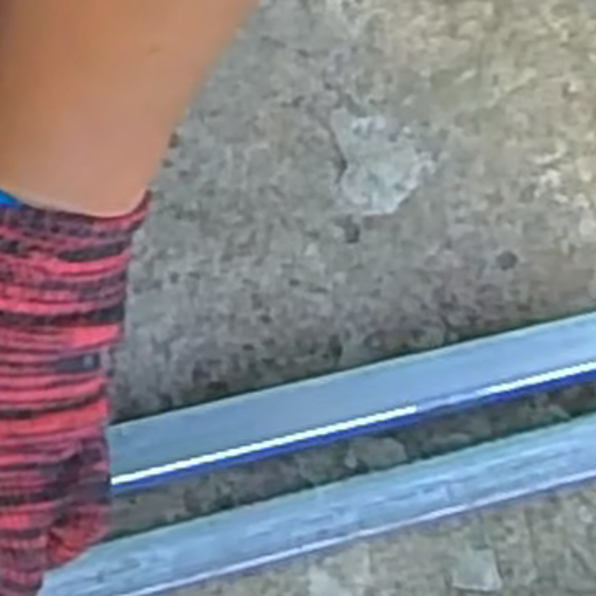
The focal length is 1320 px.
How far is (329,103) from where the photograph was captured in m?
0.496

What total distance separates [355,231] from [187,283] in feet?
0.209

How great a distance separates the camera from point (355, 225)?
481 mm

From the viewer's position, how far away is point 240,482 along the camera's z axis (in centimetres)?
44.6

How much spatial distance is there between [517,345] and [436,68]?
0.119 meters

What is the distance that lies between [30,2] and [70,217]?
0.237 feet

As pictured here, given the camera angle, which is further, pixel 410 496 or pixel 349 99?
pixel 349 99

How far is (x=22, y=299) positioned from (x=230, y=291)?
4.15 inches

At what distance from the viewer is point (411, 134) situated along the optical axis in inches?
19.45

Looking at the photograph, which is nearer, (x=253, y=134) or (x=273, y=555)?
(x=273, y=555)

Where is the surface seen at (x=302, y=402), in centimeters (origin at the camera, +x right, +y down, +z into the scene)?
(0.2, 3.5, 44.7)

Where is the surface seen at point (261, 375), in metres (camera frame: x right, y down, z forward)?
(-0.013, 0.027, 0.462)

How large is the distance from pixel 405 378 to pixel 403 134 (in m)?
0.103

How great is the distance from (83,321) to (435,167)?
6.24 inches

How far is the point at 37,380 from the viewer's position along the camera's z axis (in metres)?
0.390

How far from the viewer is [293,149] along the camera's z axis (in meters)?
0.490

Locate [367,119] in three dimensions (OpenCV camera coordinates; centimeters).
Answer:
(2.5, -6.6, 49.5)

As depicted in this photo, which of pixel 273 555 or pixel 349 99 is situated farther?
pixel 349 99

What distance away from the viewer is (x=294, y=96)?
19.53 inches

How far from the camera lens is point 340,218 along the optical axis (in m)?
0.482

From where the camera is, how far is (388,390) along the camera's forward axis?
439mm
